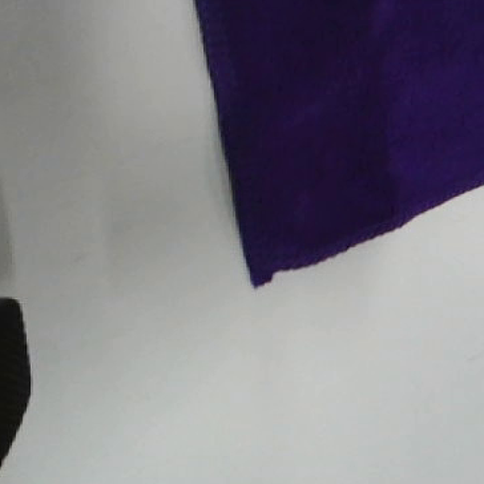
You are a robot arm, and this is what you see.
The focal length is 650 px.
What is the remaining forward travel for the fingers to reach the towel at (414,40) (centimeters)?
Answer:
roughly 7.8 centimeters
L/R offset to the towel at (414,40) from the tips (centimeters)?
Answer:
right by 3.5 centimeters
